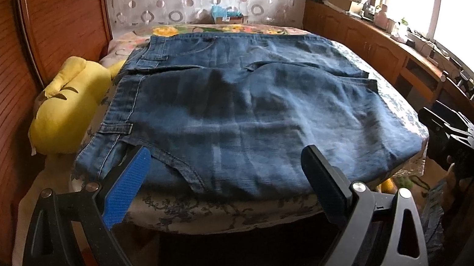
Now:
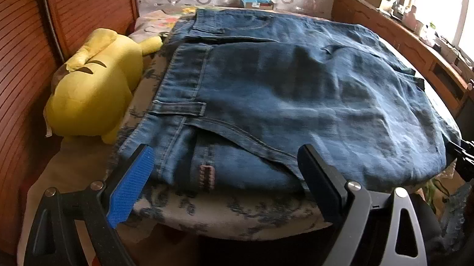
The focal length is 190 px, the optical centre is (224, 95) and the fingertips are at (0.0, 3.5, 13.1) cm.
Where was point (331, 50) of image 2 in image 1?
[255, 68]
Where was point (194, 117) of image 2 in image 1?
[124, 135]
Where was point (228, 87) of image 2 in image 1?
[153, 110]
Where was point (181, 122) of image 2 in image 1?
[116, 139]
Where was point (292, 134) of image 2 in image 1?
[194, 147]
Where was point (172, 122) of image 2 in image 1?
[111, 139]
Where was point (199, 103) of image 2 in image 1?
[129, 124]
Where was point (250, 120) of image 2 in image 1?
[159, 136]
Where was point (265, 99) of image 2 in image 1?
[177, 119]
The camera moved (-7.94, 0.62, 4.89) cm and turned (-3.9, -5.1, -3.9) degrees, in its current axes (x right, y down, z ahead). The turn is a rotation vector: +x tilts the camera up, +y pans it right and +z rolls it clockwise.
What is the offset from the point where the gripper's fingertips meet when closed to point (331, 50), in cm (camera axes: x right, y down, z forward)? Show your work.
Same point in image 1: (255, 68)
Lens distortion: too large to triangulate
Depth: about 24.6 cm
Right of the camera: about 16.0 cm
Down from the camera: about -6.7 cm
Offset = (right, down, depth) - fingertips = (16.0, -6.7, 24.6) - (0.0, 3.5, 13.1) = (16.0, -10.2, 11.5) cm
Between the fingers? no
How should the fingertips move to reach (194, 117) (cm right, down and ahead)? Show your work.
Same point in image 1: (124, 135)
Lens distortion: too large to triangulate
Depth: about 17.3 cm
Right of the camera = (x - centre x) * depth / focal length = (194 - 224) * 17.3 / 190 = -2.7 cm
Down from the camera = (y - centre y) * depth / focal length = (117 - 95) * 17.3 / 190 = 2.0 cm
Offset = (right, down, depth) - fingertips = (-2.7, 2.0, 17.3) - (0.0, 3.5, 13.1) = (-2.7, -1.5, 4.2) cm
Between the fingers? no
